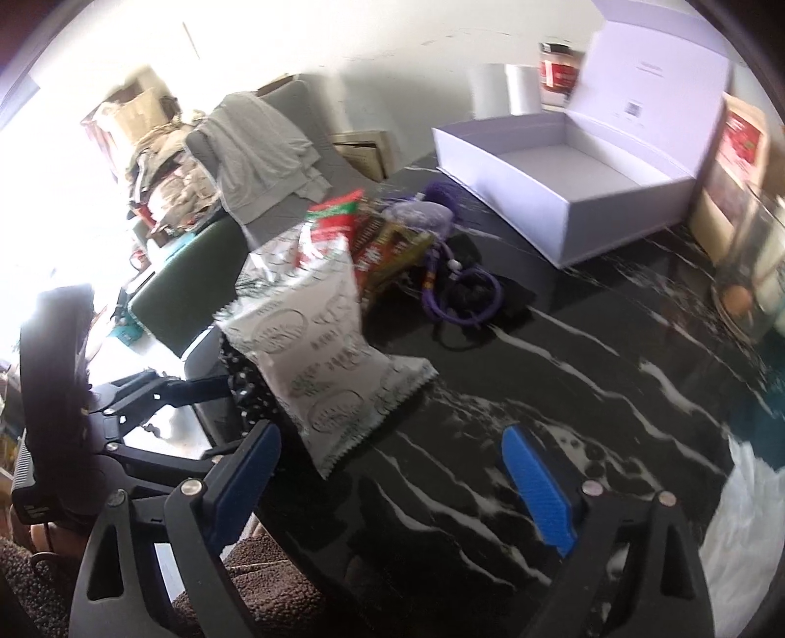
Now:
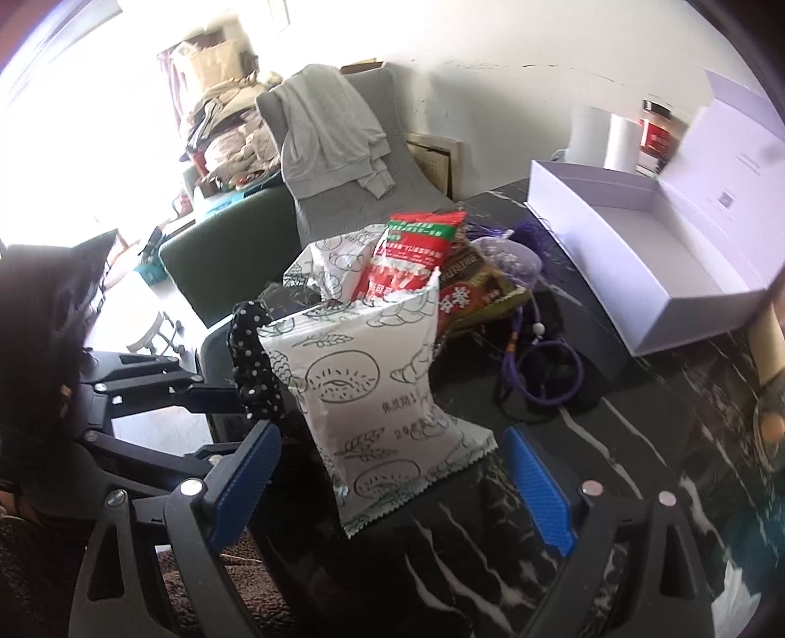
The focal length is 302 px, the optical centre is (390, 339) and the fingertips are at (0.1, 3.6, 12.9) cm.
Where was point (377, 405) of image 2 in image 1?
[307, 345]
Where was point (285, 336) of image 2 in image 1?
[236, 317]
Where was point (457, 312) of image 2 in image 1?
[373, 268]
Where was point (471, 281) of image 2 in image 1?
[379, 240]
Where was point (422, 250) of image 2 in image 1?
[335, 228]
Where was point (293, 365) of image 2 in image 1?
[243, 334]
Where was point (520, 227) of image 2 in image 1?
[431, 188]
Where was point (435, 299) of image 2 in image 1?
[347, 259]
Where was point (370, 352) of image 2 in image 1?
[296, 308]
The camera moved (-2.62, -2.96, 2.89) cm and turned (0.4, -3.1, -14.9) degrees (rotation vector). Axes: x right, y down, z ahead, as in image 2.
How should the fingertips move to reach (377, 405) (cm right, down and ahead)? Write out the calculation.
Match in image 1: (307, 345)
Lens distortion: small
Corrected for the turn = (307, 345) rotated by (-0.4, 3.1, 14.9) degrees = (325, 328)
Parallax in y = 328 - 405 = -77 px
Pixels from centre = 328 - 339 = -11 px
Depth = (focal length * move down - pixels from centre * move ahead) / parallax = (302 * (-2.96) - (-11) * 2.89) / (-77) = (-893.92 - (-31.79)) / (-77) = -862.13 / (-77) = 11.2 cm
Right of the camera = (x - centre x) * depth / focal length = (377 - 390) * 11.2 / 302 = -0.5 cm
Down from the camera = (y - centre y) * depth / focal length = (405 - 339) * 11.2 / 302 = 2.4 cm
Offset = (right, down, depth) - fingertips = (-0.5, 2.4, 11.2) - (0.1, 3.6, 12.9) = (-0.6, -1.2, -1.7) cm
If I closed now, would that point be between the fingertips? maybe
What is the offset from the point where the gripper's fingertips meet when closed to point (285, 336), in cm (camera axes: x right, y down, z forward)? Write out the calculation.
Match in image 1: (236, 317)
Lens distortion: too large to triangulate
Depth: about 12.4 cm
Right of the camera: about -4.5 cm
Down from the camera: about -0.1 cm
Offset = (right, down, depth) - fingertips = (-4.5, -0.1, 12.4) - (0.1, 3.6, 12.9) = (-4.6, -3.7, -0.5) cm
If I closed now, would that point be between the fingertips? no
